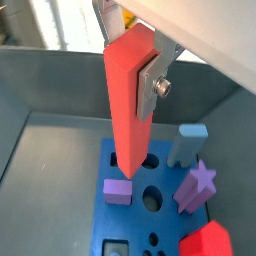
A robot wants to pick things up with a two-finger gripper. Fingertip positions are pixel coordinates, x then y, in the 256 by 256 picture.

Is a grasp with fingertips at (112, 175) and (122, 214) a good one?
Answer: Yes

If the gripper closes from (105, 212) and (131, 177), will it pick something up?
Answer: Yes

